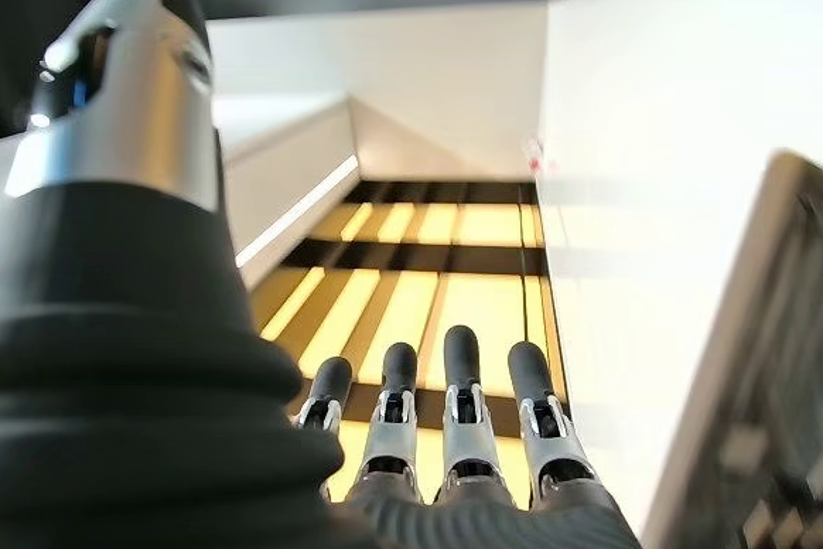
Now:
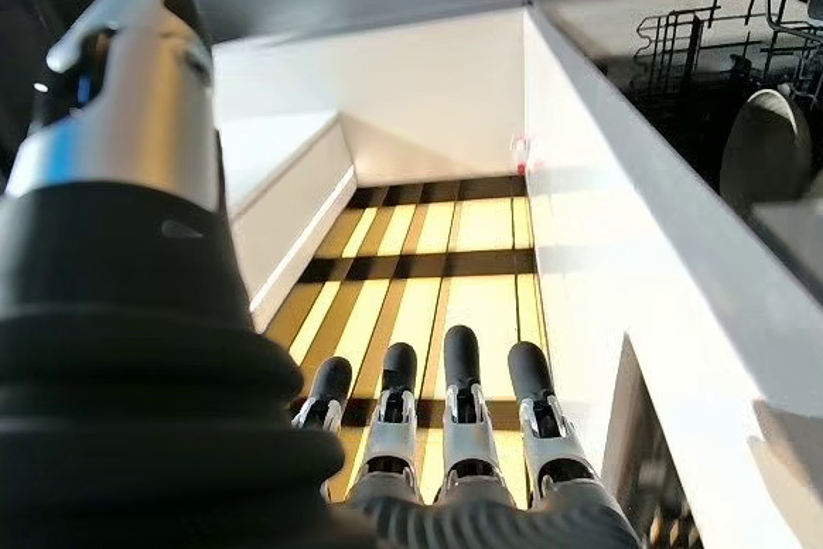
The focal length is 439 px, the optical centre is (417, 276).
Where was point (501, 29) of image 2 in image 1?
[523, 20]
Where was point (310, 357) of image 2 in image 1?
[288, 336]
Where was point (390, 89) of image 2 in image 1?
[402, 76]
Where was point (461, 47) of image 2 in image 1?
[480, 36]
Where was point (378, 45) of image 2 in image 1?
[393, 28]
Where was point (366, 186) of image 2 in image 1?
[369, 179]
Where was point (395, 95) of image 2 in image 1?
[406, 82]
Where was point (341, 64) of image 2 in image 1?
[353, 45]
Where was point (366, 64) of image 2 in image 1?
[380, 47]
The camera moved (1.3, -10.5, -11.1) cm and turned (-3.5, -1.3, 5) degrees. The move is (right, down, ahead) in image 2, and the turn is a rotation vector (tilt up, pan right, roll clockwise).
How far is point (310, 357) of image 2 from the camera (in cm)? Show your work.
Same point in image 1: (288, 336)
Lens distortion: small
Without the rotation = (288, 336) rotated by (3.5, 1.3, -5) degrees = (304, 319)
Shift in y = 319 - 357 = -38 px
Pixels from centre = 319 - 276 = 43 px
Depth = (focal length * move down - pixels from centre * move ahead) / shift = (439 * (-10.5) - 43 * (-11.1)) / (-38) = (-4609.5 - (-477.3)) / (-38) = -4132.2 / (-38) = 108.7 cm
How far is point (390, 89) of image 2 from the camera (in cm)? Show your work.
Same point in image 1: (402, 76)
Lens distortion: small
Without the rotation = (402, 76) rotated by (3.5, 1.3, -5) degrees = (393, 45)
Shift in y = 45 - 89 = -44 px
Pixels from centre = 45 - 276 = -231 px
Depth = (focal length * move down - pixels from centre * move ahead) / shift = (439 * (-10.5) - (-231) * (-11.1)) / (-44) = (-4609.5 - 2564.1) / (-44) = -7173.6 / (-44) = 163.0 cm
